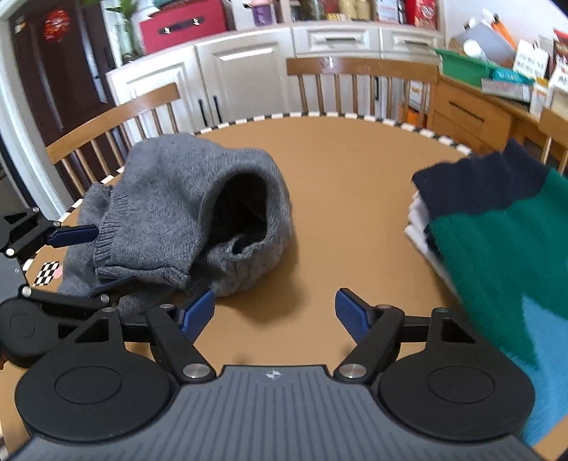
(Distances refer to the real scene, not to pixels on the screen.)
Prompt: If I drew a straight line from the point at (308,124) to the point at (401,262), how long would it be? Roughly is fine.
Response: 0.40 metres

Prompt: Compare the point at (318,234) with the point at (401,262): which one is closer to the camera?
Response: The point at (401,262)

Prompt: Find the depth of the point at (141,65). Roughly is fine.
Response: 0.88 metres

Prompt: The point at (308,124) is it farther from camera than the point at (65,131)?
Response: No

